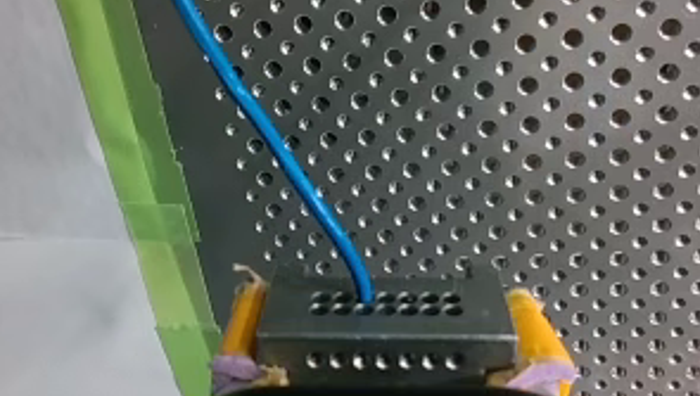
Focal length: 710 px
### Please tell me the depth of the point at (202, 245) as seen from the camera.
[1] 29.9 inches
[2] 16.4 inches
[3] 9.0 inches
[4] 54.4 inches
2

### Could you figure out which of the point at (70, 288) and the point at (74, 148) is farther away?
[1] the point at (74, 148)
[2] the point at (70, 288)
2

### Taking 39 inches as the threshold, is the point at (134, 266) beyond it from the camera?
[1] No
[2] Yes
1

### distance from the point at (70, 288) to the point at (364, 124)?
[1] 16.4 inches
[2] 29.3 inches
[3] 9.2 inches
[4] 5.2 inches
3

